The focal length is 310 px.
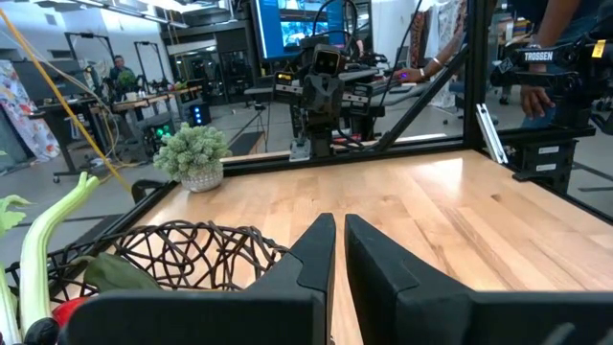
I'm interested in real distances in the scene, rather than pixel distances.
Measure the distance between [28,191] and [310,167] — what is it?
4396 millimetres

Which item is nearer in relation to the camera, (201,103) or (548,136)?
(548,136)

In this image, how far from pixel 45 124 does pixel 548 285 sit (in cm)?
560.5

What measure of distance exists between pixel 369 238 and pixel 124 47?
6.04 m

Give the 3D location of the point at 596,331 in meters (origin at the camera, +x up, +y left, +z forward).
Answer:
(-0.018, -0.033, 0.035)

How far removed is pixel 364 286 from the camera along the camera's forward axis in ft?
0.26

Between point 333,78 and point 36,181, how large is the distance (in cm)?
495.4

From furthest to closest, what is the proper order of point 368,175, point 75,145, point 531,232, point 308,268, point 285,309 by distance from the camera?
1. point 75,145
2. point 368,175
3. point 531,232
4. point 308,268
5. point 285,309

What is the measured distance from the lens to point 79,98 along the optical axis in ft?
13.02

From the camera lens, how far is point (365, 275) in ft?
0.25

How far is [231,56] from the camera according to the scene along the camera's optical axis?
526.0 centimetres

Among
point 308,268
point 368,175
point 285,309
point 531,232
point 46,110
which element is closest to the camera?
point 285,309

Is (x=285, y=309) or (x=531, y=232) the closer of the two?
(x=285, y=309)

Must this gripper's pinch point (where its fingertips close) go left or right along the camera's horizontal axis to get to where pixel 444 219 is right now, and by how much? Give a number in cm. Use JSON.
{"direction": "right", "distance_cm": 19.1}

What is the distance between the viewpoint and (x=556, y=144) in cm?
72.7

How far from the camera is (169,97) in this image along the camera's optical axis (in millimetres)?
5090

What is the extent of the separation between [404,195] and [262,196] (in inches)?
10.68

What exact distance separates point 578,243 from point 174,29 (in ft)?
19.66

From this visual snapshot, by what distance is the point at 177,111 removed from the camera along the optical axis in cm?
542.1

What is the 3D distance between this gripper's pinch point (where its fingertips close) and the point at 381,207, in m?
0.42

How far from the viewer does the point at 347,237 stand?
94 millimetres

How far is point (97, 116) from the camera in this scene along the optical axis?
13.785 feet

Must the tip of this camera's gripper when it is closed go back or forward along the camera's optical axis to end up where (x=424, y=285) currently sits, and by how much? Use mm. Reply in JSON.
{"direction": "back", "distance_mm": 50}

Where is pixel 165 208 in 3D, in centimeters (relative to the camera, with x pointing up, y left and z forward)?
(-6.7, 29.3, 63.0)

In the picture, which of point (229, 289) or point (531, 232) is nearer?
point (229, 289)

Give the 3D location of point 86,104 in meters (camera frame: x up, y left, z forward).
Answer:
(0.932, 2.934, 4.053)

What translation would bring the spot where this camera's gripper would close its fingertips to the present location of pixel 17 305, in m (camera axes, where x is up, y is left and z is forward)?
(-0.074, 0.218, 0.111)
